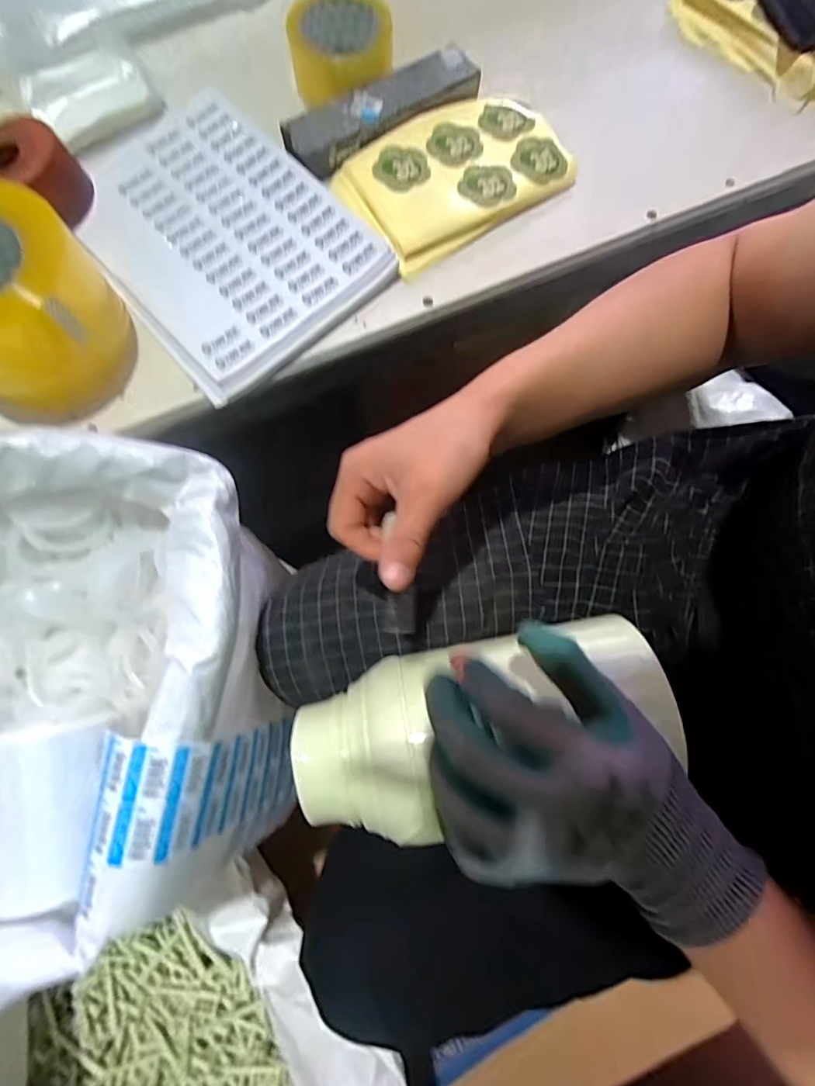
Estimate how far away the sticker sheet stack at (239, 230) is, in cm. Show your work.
Opposite edges: (142, 131), (319, 341)
Actual size ≈ 25.4 cm
Apparent size = √((319 - 142)² + (341 - 131)²) = 275 px
Focal length ≈ 490 px
Depth = focal length · actual size / apparent size = 490 · 25.4 / 275 = 45.3 cm
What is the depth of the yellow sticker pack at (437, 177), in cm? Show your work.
Opposite edges: (367, 222), (546, 121)
Actual size ≈ 20.1 cm
Apparent size = √((546 - 367)² + (222 - 121)²) = 206 px
Depth = focal length · actual size / apparent size = 490 · 20.1 / 206 = 47.8 cm
